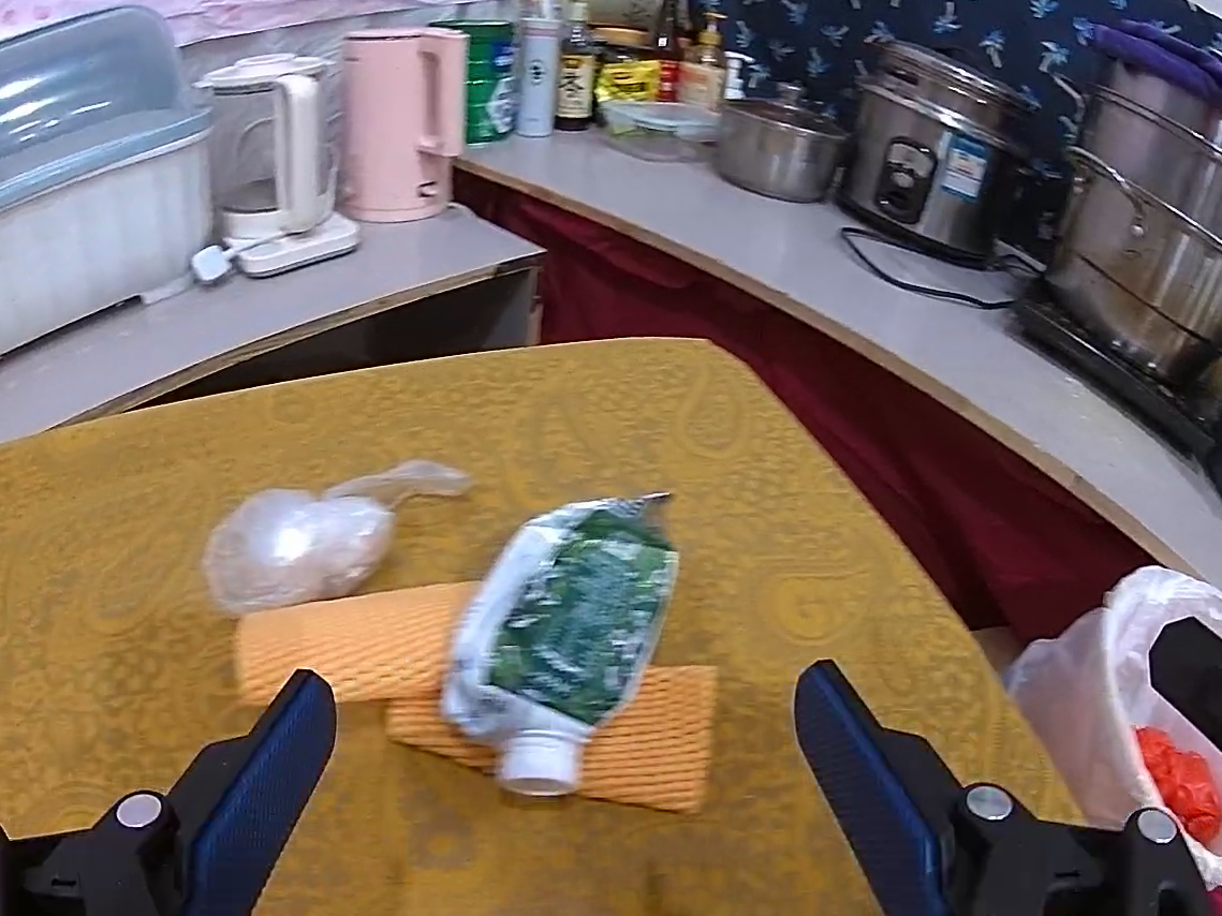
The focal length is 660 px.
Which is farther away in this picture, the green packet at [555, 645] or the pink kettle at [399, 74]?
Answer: The pink kettle
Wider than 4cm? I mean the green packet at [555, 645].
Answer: Yes
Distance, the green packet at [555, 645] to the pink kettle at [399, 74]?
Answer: Roughly 667mm
